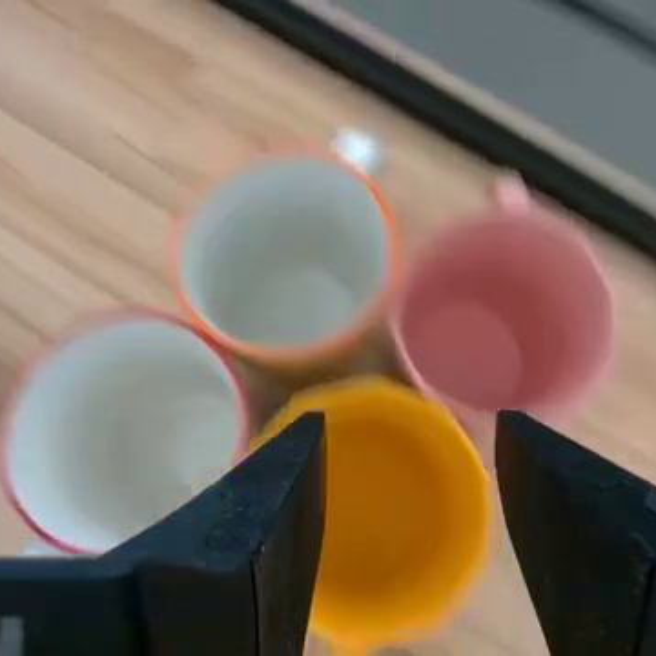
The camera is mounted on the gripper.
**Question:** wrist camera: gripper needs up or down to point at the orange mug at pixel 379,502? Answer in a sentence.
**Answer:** The gripper should go down.

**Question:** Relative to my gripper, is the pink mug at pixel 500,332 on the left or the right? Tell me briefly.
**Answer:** right

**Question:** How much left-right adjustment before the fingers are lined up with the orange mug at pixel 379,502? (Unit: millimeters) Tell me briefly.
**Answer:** Roughly 3 mm left.

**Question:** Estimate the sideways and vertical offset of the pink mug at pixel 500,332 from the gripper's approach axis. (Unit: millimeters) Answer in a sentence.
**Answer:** It's 63 mm right and 56 mm down in the gripper's frame.

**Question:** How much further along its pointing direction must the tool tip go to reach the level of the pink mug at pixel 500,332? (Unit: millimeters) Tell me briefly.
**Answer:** Approx. 202 mm.

